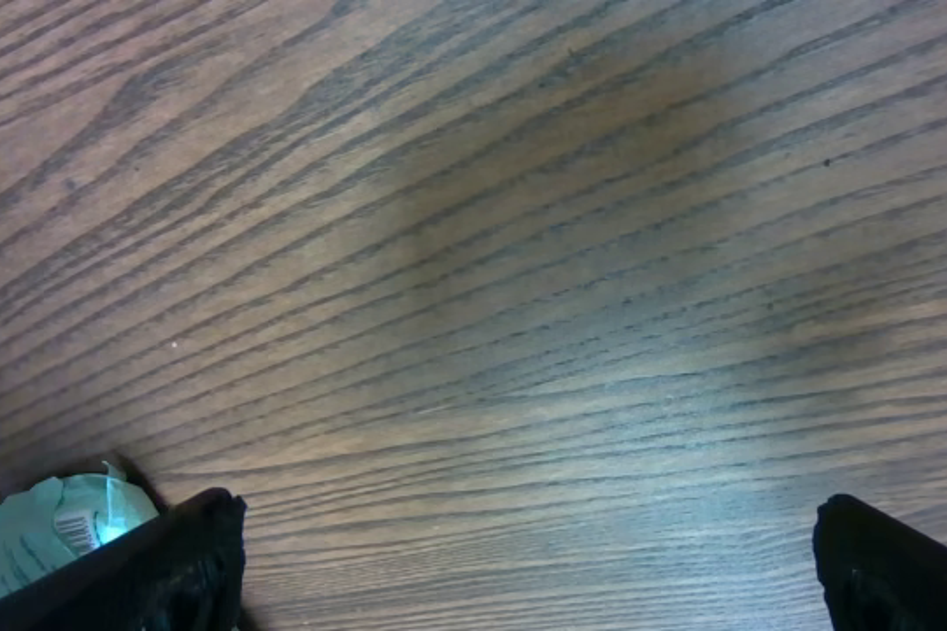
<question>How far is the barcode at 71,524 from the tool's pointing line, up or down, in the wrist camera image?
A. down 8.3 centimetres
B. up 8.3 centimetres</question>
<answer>A.</answer>
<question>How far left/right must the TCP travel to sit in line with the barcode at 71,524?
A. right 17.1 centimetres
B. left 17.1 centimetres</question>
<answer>B.</answer>
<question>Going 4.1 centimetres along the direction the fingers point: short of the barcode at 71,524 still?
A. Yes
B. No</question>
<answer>A.</answer>
